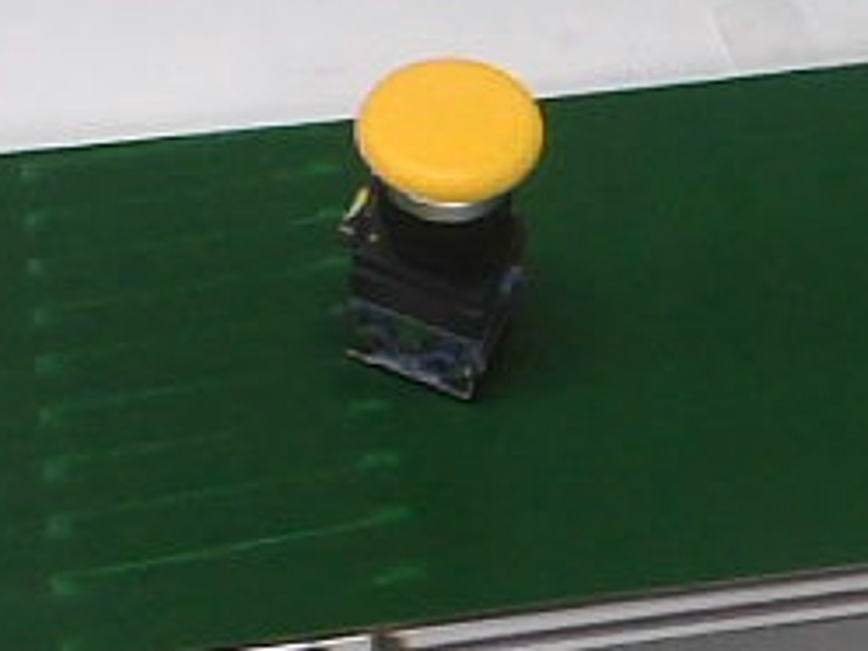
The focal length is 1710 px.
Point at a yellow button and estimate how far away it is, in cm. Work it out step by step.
Location: (449, 124)
Edges: (358, 131), (540, 131)
Apparent size = 540 - 358 = 182 px
True size: about 3.7 cm
Depth = focal length * true size / apparent size = 1710 * 3.7 / 182 = 34.8 cm
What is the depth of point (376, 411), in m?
0.40
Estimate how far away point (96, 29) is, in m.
0.56
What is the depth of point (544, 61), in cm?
56.0
